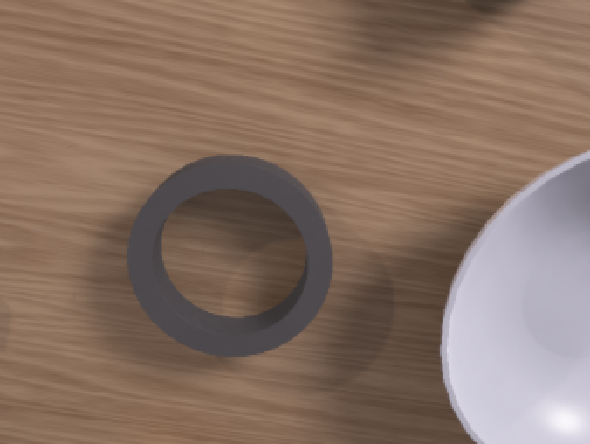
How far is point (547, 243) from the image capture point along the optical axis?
1.086 ft

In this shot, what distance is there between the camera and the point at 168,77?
31.1 centimetres

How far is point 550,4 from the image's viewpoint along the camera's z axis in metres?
0.305

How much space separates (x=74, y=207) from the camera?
327 millimetres

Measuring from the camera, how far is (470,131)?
320 mm

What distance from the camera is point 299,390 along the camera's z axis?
35.6cm

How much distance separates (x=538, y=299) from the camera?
33.9cm
